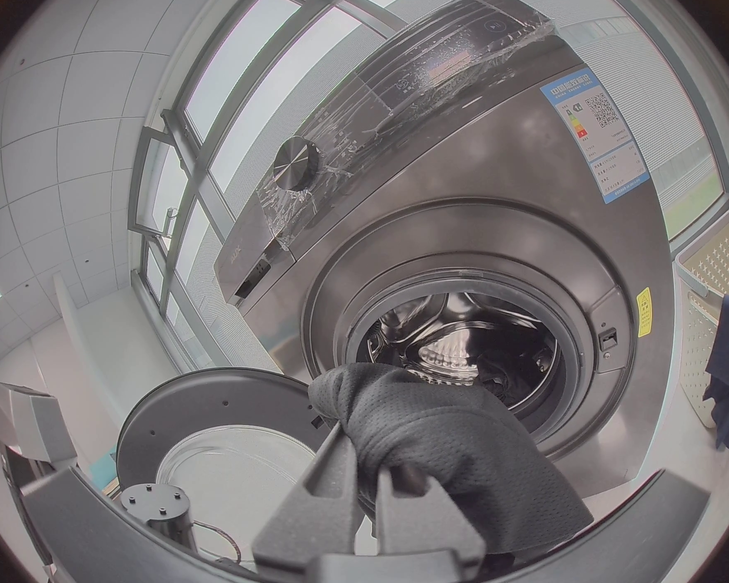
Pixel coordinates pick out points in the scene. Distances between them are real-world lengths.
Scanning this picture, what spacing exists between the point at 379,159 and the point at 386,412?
194 millimetres

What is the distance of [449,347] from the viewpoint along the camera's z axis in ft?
1.795

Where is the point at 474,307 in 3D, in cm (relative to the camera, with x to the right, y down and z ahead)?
(25.9, 3.6, 47.5)

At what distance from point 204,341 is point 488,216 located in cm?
288.4

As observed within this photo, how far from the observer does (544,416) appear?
21.4 cm

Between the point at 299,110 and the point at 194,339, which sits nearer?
the point at 299,110

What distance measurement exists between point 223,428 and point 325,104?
423 mm

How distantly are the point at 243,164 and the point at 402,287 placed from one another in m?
1.501

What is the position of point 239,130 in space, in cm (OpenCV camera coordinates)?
(-80.4, -106.0, 108.0)

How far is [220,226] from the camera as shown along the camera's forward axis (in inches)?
49.07

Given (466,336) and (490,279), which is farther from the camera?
(466,336)

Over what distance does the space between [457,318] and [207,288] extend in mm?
2184

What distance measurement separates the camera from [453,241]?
7.46 inches

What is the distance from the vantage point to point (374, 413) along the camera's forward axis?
70 mm

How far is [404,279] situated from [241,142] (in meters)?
1.541

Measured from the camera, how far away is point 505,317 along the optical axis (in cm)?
45.1

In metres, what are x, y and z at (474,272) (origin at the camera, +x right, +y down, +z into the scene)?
(0.103, -0.018, 0.188)

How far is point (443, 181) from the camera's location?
0.544ft

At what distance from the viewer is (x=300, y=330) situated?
31.5 centimetres

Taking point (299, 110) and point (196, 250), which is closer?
point (299, 110)

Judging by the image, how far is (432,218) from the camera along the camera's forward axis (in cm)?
18.6

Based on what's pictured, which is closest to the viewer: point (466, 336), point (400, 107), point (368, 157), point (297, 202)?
point (400, 107)

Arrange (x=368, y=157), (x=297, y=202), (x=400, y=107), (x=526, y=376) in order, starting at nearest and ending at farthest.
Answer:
(x=400, y=107)
(x=368, y=157)
(x=297, y=202)
(x=526, y=376)
